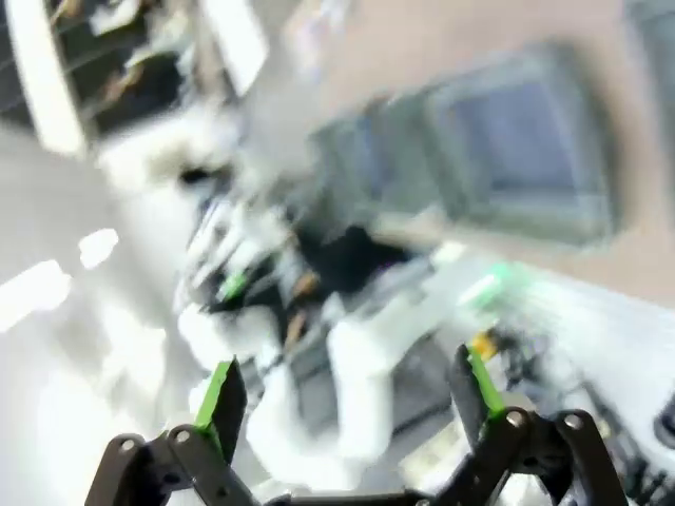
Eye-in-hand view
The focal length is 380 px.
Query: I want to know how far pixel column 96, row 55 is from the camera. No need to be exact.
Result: 447 cm
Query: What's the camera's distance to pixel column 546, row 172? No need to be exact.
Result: 42 cm
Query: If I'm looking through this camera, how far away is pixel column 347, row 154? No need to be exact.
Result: 87 cm
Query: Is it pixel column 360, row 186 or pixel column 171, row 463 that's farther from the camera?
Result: pixel column 360, row 186
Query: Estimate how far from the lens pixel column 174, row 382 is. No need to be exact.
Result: 383 cm
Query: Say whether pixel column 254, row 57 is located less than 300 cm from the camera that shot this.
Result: yes
